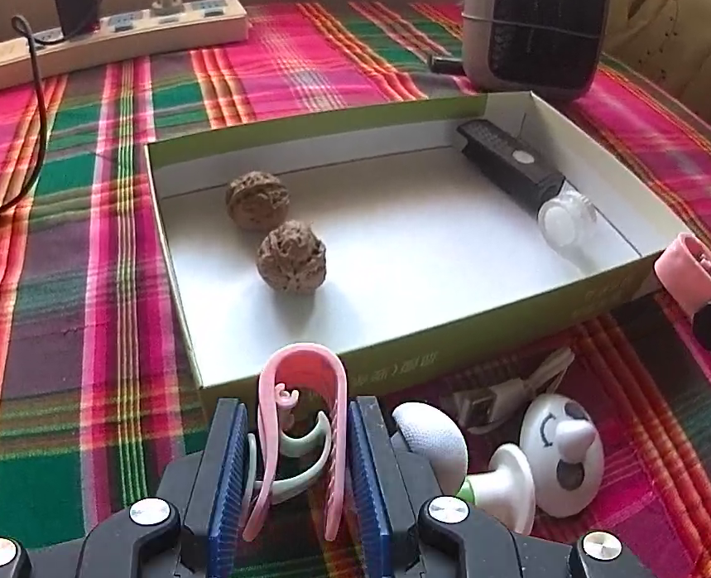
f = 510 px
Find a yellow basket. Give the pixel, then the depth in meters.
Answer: I don't see any yellow basket in this image.
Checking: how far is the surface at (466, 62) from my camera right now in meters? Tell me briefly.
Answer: Somewhere near 0.362 m.
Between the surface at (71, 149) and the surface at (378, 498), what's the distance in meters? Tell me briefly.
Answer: 0.296 m or so.
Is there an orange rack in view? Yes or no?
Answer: no
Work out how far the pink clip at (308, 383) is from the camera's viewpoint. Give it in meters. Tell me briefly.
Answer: I'd say 0.126 m.
